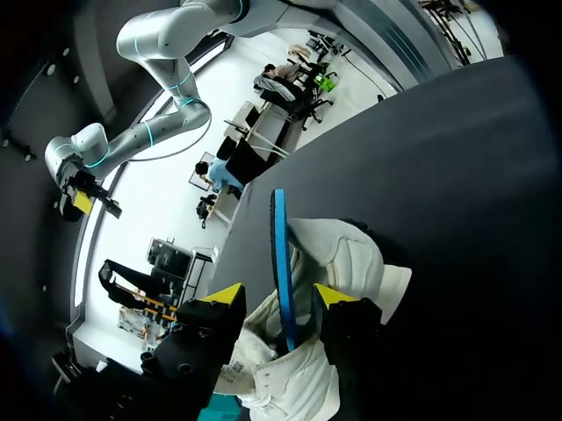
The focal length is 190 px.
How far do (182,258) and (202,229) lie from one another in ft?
2.107

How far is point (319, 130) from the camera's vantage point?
236.9cm

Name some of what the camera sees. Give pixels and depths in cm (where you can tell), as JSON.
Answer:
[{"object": "thin insole", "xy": [277, 238]}, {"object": "shoe", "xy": [345, 260], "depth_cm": 11.4}]

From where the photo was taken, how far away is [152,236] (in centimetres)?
239.3

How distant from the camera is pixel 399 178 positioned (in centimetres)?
19.2

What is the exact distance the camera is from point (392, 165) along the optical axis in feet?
0.686

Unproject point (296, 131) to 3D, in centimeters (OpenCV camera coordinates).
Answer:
(31.4, -155.6, 318.0)

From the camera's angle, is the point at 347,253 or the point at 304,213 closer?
the point at 347,253

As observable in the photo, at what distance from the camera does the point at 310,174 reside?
39.9 cm

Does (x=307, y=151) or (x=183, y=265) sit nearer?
(x=307, y=151)

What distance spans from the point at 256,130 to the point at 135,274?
3201mm

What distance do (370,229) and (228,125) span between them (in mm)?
3489

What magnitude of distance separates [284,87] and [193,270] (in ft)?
10.083

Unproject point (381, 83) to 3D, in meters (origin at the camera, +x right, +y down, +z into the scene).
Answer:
(1.129, -1.454, 1.432)

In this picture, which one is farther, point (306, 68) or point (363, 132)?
point (306, 68)

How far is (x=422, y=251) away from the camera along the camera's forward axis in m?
0.136

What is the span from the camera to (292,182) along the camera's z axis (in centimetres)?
45.9

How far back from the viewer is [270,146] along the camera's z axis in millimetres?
3141
